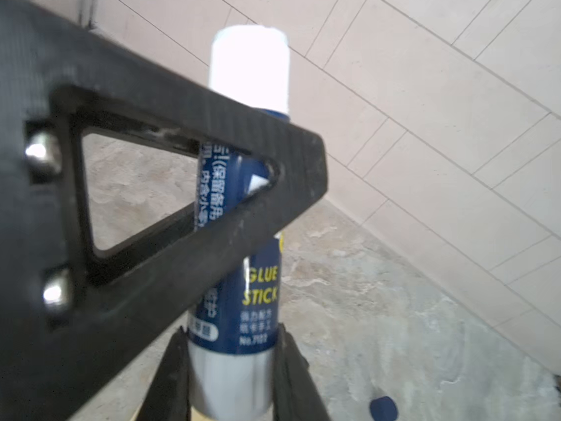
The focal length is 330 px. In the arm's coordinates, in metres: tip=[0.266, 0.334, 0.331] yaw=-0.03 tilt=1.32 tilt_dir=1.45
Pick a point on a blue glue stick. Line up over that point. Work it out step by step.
Blue glue stick: pixel (258, 289)
Spot straight below the gripper: (229, 354)
Offset right in the image ≈ -0.001 m
Offset up in the image ≈ 0.005 m
Image right, in the arm's axes = (cos(yaw), sin(yaw)) = (cos(-0.03), sin(-0.03)) = (1.000, -0.030)
Image up, in the arm's axes = (-sin(yaw), cos(yaw)) = (0.030, 1.000)
Move = offset right · image right + offset up · image up = -0.001 · (1.000, -0.030) + 0.005 · (0.030, 1.000) = (-0.001, 0.005) m
Goal = tip + move = (0.266, 0.334) + (-0.001, 0.005) = (0.265, 0.339) m
Length of the move = √((-0.001)² + 0.005²) = 0.005 m
Lined up to begin with (within 0.02 m)? 0.005 < 0.02, so yes
